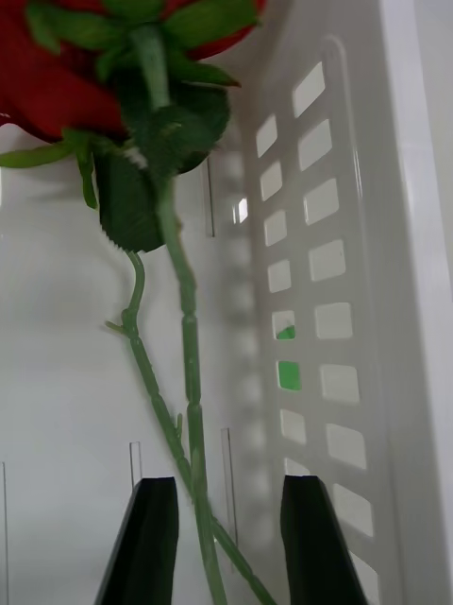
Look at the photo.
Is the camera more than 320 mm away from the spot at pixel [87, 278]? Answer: No
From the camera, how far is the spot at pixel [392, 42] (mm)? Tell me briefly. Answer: Roughly 123 mm.
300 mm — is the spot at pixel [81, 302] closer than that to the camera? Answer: Yes
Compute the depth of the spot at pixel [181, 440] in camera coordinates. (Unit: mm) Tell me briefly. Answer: 189 mm.
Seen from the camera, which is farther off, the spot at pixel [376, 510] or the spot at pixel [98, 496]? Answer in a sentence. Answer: That's the spot at pixel [98, 496].
